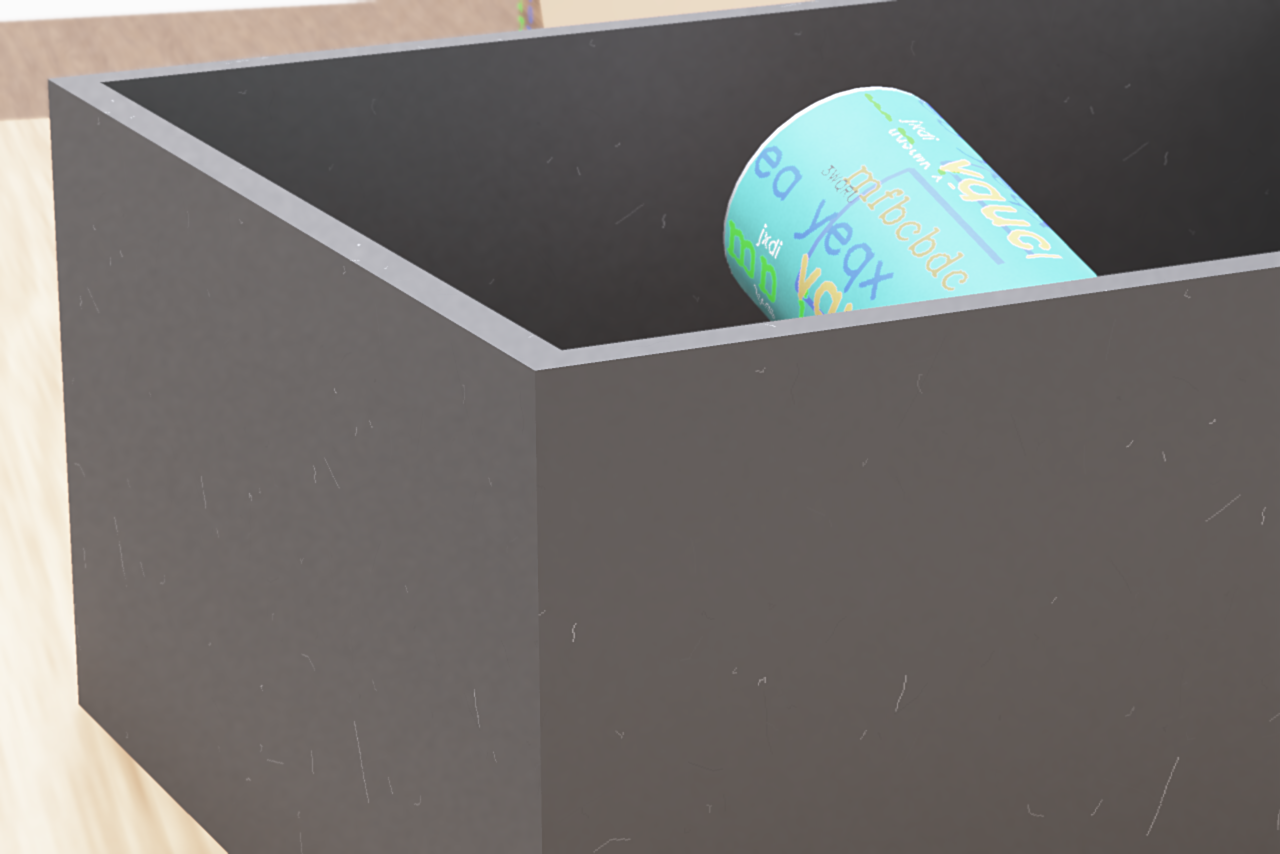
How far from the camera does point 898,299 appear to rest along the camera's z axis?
97.9 cm

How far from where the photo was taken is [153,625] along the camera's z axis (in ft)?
3.392

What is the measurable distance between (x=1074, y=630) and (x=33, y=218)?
0.826 meters

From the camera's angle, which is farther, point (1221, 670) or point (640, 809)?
point (1221, 670)

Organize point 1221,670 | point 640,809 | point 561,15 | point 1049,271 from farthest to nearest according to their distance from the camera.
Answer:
point 561,15 → point 1049,271 → point 1221,670 → point 640,809

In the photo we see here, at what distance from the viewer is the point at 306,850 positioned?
3.123 ft

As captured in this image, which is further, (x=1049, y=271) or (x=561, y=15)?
(x=561, y=15)

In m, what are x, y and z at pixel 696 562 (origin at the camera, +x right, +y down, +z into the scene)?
(0.011, 0.027, 0.822)

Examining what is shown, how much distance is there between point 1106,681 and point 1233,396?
0.066 meters

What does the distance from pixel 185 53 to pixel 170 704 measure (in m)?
4.387

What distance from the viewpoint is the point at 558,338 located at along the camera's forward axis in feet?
3.692

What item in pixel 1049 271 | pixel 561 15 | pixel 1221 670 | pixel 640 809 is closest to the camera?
pixel 640 809

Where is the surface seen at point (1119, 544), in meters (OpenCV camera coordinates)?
(0.100, 0.025, 0.866)

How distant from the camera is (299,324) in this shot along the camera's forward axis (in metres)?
0.909

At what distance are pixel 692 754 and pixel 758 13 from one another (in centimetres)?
34.5

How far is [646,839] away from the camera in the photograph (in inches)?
32.82

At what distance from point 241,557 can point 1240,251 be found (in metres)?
0.378

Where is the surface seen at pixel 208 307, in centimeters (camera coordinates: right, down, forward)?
(-10.0, -2.8, 96.3)

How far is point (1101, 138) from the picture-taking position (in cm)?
118.6

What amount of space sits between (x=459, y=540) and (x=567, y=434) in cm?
5.1

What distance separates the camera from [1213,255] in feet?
3.982

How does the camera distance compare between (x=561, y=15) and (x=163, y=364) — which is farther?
(x=561, y=15)

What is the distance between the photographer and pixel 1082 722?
2.867 feet
